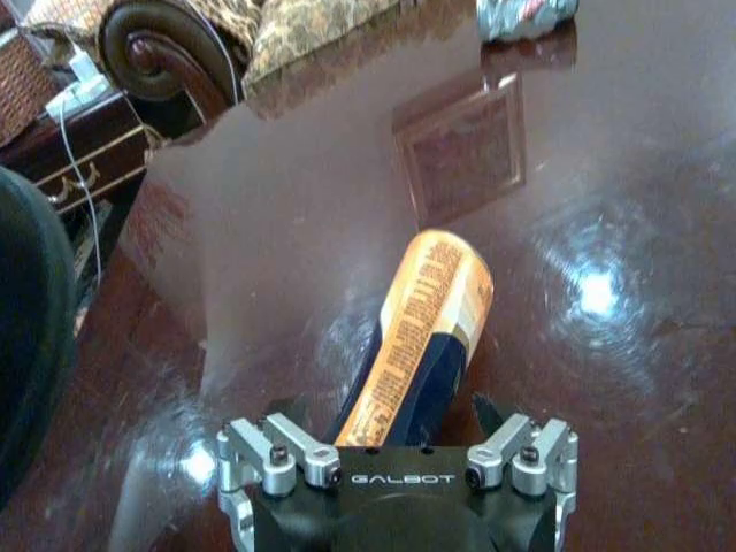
> Along the viewing direction, how far away is the spot at (309,235), in cm?
41.1 centimeters
> Please compute the straight-line distance between the spot at (248,74) and the spot at (60,140). (in cm)
68.1 centimeters
> Where along the depth axis is the spot at (706,215), counting from the camera, in cm?
25.9 centimeters
